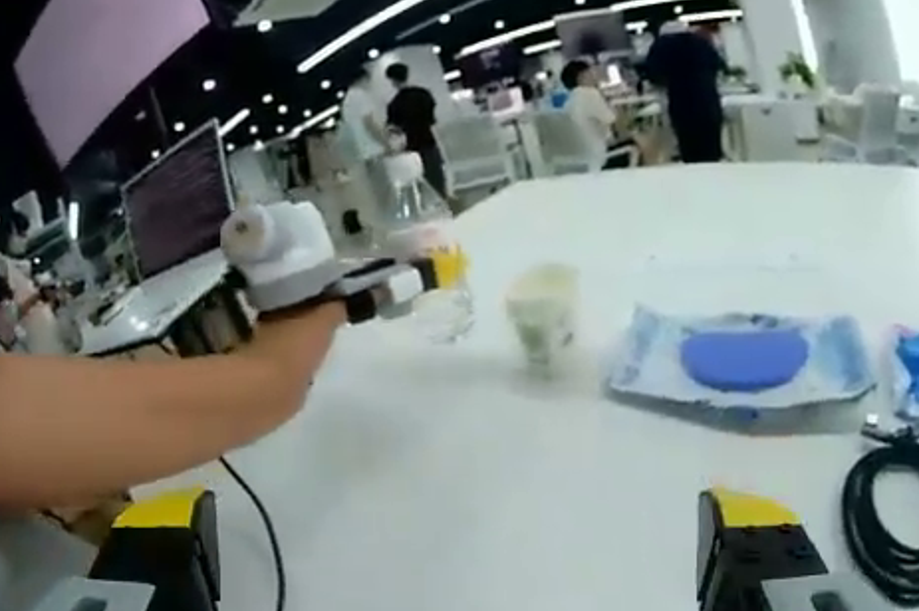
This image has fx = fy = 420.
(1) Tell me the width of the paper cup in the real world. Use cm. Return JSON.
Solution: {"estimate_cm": 5.4}
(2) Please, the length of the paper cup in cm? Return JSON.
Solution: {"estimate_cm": 9.3}
